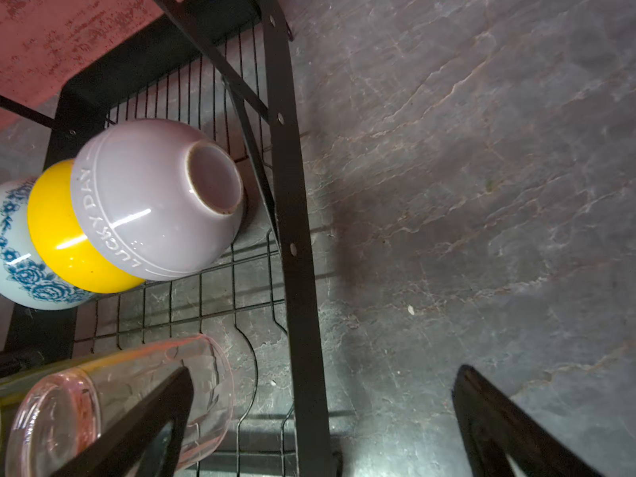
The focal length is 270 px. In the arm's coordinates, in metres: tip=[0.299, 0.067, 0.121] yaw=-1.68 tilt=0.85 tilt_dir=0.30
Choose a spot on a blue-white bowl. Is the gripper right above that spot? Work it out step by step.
Blue-white bowl: pixel (12, 267)
Going straight down, the gripper lands at: (379, 351)
Error right in the picture ~ -0.274 m
Error up in the picture ~ 0.059 m
Picture right, in the arm's axes = (cos(yaw), sin(yaw)) = (cos(-1.68), sin(-1.68)) = (-0.109, -0.994)
Picture up, in the arm's axes = (-sin(yaw), cos(yaw)) = (0.994, -0.109)
Move = error right * picture right + error up * picture up = -0.274 * (-0.109, -0.994) + 0.059 * (0.994, -0.109) = (0.089, 0.266) m
Goal = tip + move = (0.299, 0.067) + (0.089, 0.266) = (0.388, 0.333) m
Length of the move = sqrt(0.089**2 + 0.266**2) = 0.280 m
Lined up (within 0.02 m)? 0.280 >= 0.02, so no
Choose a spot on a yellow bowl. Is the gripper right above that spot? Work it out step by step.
Yellow bowl: pixel (65, 249)
Going straight down, the gripper lands at: (379, 351)
Error right in the picture ~ -0.207 m
Error up in the picture ~ 0.068 m
Picture right, in the arm's axes = (cos(yaw), sin(yaw)) = (cos(-1.68), sin(-1.68)) = (-0.109, -0.994)
Picture up, in the arm's axes = (-sin(yaw), cos(yaw)) = (0.994, -0.109)
Move = error right * picture right + error up * picture up = -0.207 * (-0.109, -0.994) + 0.068 * (0.994, -0.109) = (0.090, 0.198) m
Goal = tip + move = (0.299, 0.067) + (0.090, 0.198) = (0.389, 0.265) m
Length of the move = sqrt(0.090**2 + 0.198**2) = 0.217 m
Lined up (within 0.02 m)? 0.217 >= 0.02, so no
